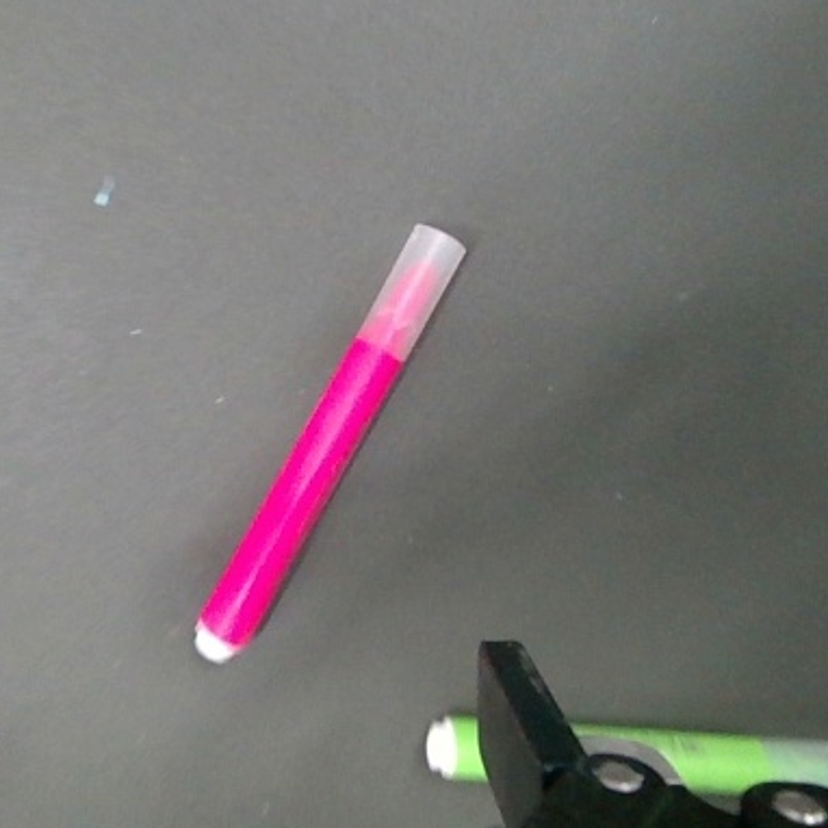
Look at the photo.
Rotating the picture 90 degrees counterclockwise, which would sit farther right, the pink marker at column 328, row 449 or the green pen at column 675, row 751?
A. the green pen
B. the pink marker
A.
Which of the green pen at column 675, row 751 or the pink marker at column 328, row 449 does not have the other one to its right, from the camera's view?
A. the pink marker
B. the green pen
B.
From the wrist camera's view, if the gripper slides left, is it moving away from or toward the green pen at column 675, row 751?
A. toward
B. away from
B.
